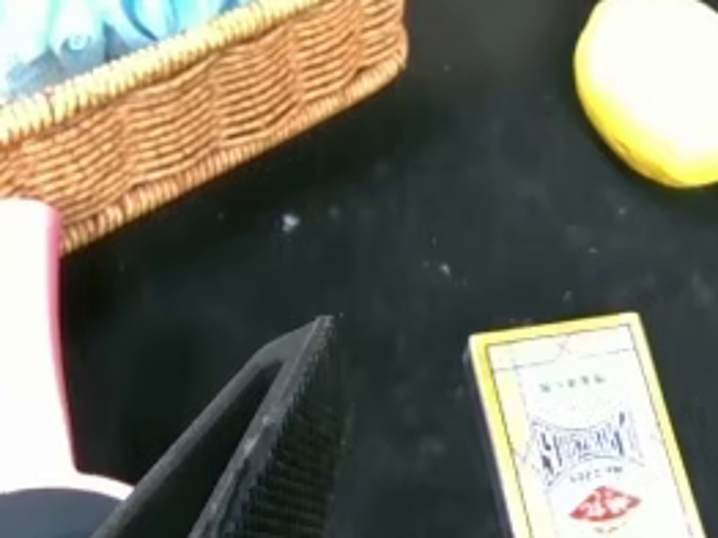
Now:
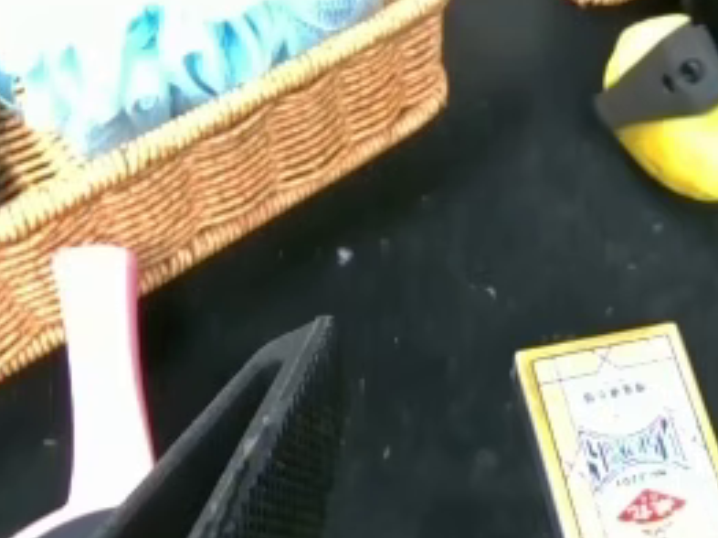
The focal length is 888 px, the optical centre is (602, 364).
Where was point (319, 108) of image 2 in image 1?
[269, 62]
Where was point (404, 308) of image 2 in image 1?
[352, 282]
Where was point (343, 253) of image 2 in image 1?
[289, 220]
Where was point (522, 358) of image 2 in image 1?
[476, 342]
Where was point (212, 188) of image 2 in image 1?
[147, 141]
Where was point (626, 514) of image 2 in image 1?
[579, 511]
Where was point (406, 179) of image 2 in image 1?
[360, 144]
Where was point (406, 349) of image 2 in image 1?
[353, 326]
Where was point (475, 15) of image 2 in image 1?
out of view
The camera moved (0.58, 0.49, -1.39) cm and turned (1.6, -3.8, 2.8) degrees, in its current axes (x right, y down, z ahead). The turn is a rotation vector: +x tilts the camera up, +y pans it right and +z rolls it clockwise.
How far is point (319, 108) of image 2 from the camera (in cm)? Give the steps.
Match in image 1: (269, 62)
Lens distortion: small
With the camera's turn undone = (269, 62) rotated by (-1.6, 3.8, -2.8) degrees = (324, 110)
Parallax in x = 324 - 319 = 5 px, too small to triangulate
Estimated depth ~ 31.0 cm
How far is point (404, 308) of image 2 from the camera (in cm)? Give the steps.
Match in image 1: (352, 282)
Lens distortion: small
With the camera's turn undone = (352, 282) rotated by (-1.6, 3.8, -2.8) degrees = (412, 319)
Parallax in y = 319 - 308 = 11 px
Pixels from centre = 319 - 364 = -45 px
Depth = (focal length * move down - pixels from centre * move ahead) / parallax = (888 * 0.49 - (-45) * (-1.39)) / 11 = (435.12 - 62.55) / 11 = 372.57 / 11 = 33.9 cm
